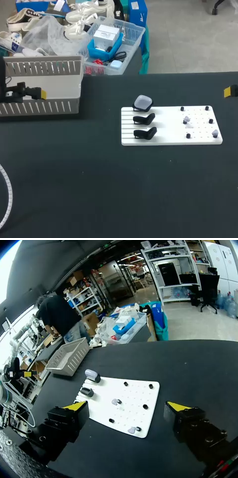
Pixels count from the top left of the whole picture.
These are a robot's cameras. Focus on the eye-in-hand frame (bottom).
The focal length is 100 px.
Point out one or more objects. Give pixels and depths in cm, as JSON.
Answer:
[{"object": "case", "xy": [92, 374], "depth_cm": 34.9}]

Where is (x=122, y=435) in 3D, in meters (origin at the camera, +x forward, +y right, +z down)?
(0.216, 0.006, 0.196)

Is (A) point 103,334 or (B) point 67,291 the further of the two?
(B) point 67,291

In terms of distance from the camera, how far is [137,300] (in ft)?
11.856

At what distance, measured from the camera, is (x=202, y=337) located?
3.964 ft

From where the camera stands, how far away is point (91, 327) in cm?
277.2

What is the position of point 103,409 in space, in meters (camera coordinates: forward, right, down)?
(0.293, -0.052, 0.154)

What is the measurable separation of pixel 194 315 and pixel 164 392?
2257 mm

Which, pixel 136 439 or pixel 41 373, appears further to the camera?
pixel 41 373

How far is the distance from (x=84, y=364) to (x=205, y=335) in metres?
1.717

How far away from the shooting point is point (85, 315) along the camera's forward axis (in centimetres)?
290.0

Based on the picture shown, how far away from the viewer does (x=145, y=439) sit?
7.29 inches

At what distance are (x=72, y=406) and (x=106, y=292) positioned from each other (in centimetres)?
395.5

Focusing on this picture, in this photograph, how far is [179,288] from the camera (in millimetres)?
2018

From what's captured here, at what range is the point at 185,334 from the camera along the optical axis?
1412mm

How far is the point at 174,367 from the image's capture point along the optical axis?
289 millimetres

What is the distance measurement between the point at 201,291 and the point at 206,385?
8.935 ft

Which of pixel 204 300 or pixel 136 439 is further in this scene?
pixel 204 300
